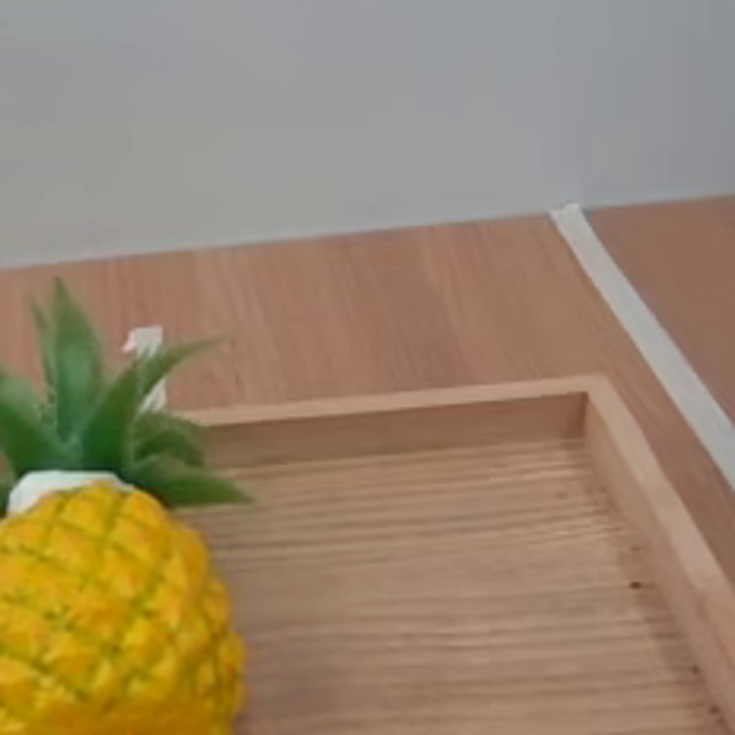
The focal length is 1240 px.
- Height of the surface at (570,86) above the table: 49 mm.
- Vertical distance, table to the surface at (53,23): 91 mm.
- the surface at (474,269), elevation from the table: 0 mm.
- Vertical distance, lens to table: 215 mm.
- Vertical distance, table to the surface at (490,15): 78 mm.
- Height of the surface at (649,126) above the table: 30 mm.
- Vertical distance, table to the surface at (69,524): 66 mm.
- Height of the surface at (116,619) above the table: 64 mm.
